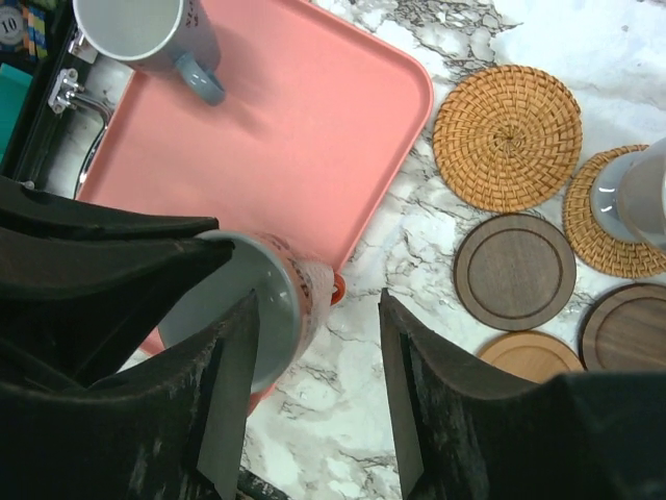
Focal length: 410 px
Question: fingertips to the pink tray at pixel (297, 158), forward component along the gripper's axis only?
Answer: 0.18 metres

Question: Determine whether the gripper is lined up with the pink tray at pixel (297, 158) to a tolerance of 0.04 metres. Write 1 for yes and 0 for no.
Answer: 0

Question: The gripper must shift which way to line up with the grey-white printed cup at pixel (151, 35), left or right?
Answer: left

Question: how far ahead along the gripper direction is the grey-white printed cup at pixel (151, 35)
Answer: 0.24 metres

